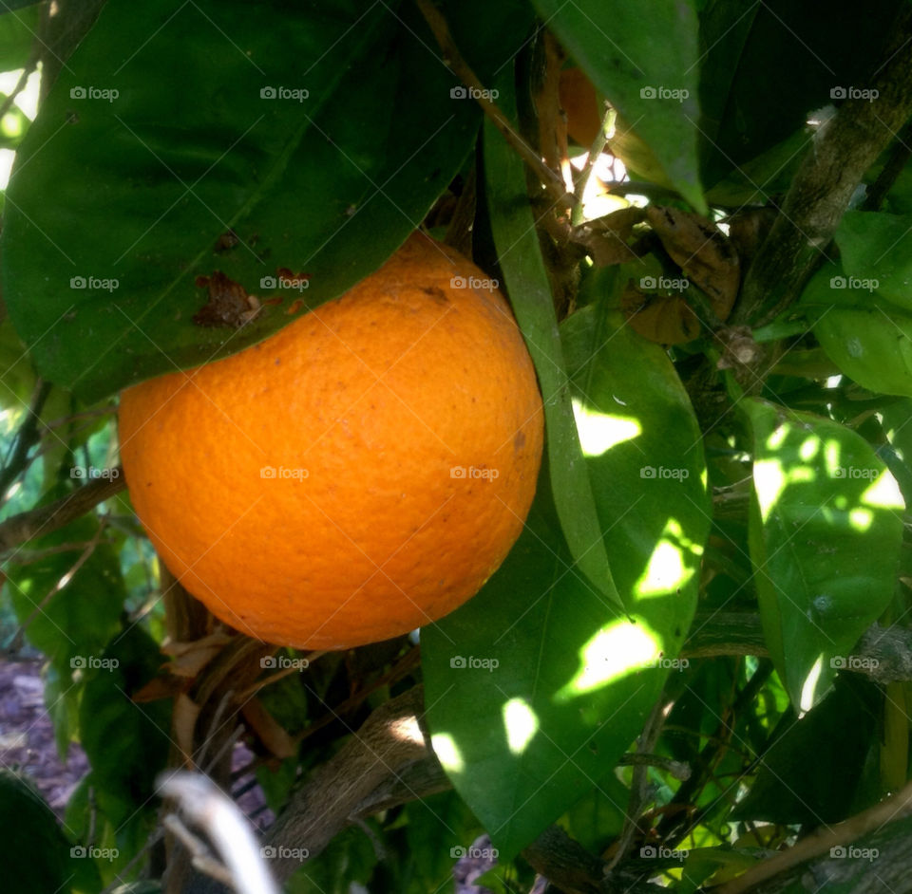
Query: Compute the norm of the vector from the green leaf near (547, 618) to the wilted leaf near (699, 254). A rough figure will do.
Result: 8 cm
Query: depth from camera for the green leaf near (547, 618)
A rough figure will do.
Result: 29 cm
